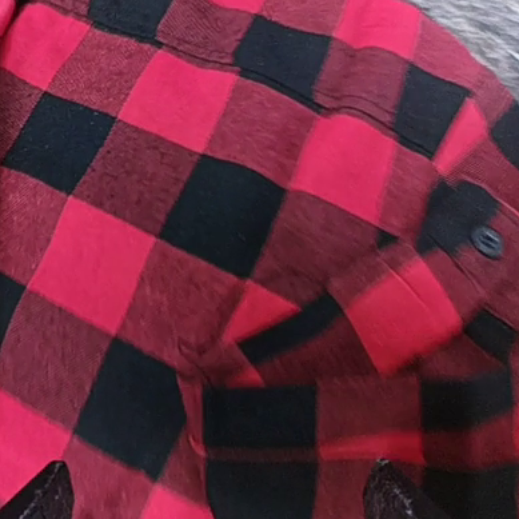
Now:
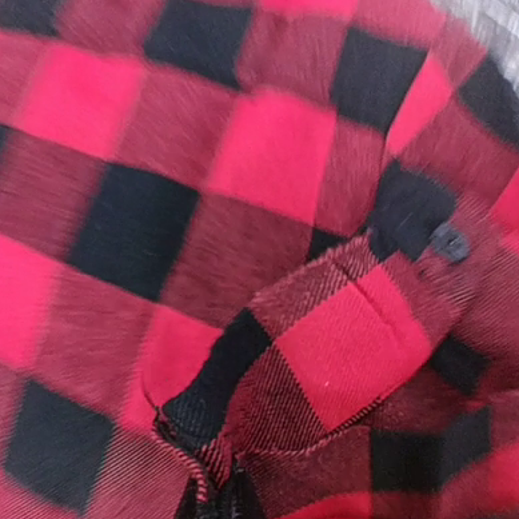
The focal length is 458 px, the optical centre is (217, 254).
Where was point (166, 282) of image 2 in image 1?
[254, 262]
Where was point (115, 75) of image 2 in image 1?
[210, 82]
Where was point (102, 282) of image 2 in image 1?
[195, 258]
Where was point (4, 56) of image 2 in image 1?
[103, 52]
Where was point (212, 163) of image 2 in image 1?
[295, 166]
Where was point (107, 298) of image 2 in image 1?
[199, 273]
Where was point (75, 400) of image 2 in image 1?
[161, 364]
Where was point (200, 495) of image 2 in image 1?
on the gripper
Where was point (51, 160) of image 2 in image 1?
[150, 149]
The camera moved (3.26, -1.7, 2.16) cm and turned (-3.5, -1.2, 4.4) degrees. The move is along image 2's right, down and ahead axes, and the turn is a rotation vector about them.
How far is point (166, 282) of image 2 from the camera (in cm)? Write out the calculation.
In image 1: (254, 262)
Lens distortion: small
Corrected for the turn = (254, 262) rotated by (3.5, 1.2, -4.4) degrees = (263, 231)
Shift in x = 263 - 166 = 97 px
Pixels from centre = 263 - 217 = 46 px
Depth = (focal length × move right - pixels from centre × move ahead) / shift = (458 × 3.26 - 46 × 2.16) / 97 = (1493.08 - 99.36) / 97 = 1393.72 / 97 = 14.4 cm
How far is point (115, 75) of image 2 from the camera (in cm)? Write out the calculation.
In image 1: (210, 82)
Lens distortion: too large to triangulate
Depth ≈ 15.7 cm
